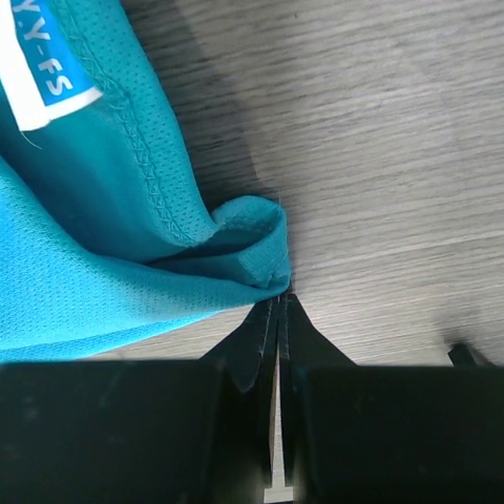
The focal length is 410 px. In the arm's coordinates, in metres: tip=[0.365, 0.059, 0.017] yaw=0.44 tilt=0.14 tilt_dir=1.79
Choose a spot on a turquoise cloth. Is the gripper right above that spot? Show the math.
Turquoise cloth: pixel (106, 226)
Spot straight below the gripper: (278, 294)
Gap right in the image: about -0.046 m
Gap up in the image: about 0.045 m
Image right, in the arm's axes = (cos(yaw), sin(yaw)) = (cos(0.44), sin(0.44)) = (0.905, 0.426)
Image up, in the arm's axes = (-sin(yaw), cos(yaw)) = (-0.426, 0.905)
Move = gap right * image right + gap up * image up = -0.046 * (0.905, 0.426) + 0.045 * (-0.426, 0.905) = (-0.061, 0.021) m
Goal = tip + move = (0.365, 0.059) + (-0.061, 0.021) = (0.304, 0.080) m
Distance to move = sqrt((-0.061)^2 + 0.021^2) = 0.065 m
Lined up (within 0.02 m)? 0.065 >= 0.02, so no
